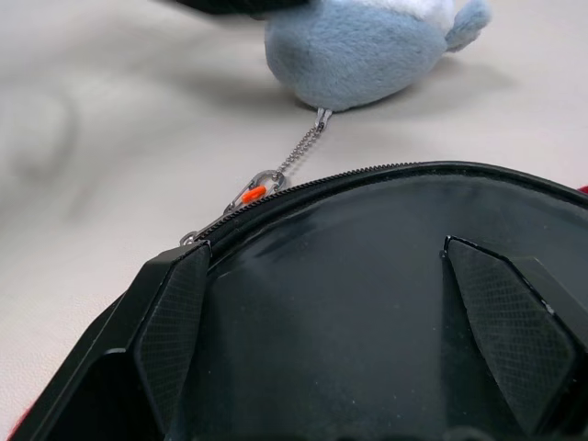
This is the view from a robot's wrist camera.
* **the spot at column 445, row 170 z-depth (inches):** 4.9
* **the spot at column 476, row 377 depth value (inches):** 3.4
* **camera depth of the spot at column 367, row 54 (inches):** 6.4
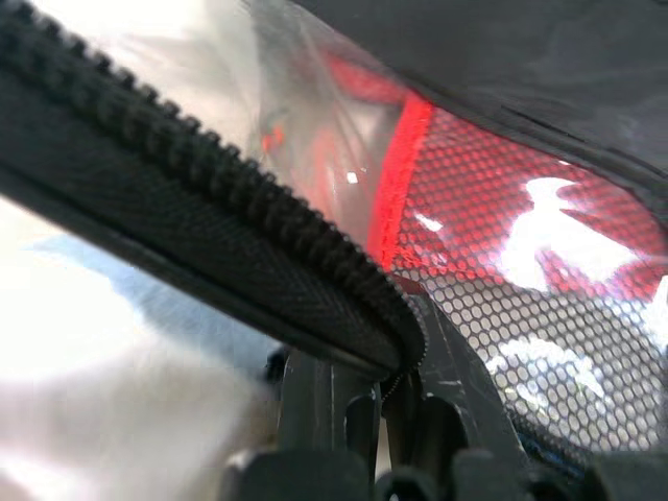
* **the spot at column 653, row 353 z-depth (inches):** 4.3
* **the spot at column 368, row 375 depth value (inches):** 2.4
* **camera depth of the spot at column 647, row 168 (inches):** 6.3
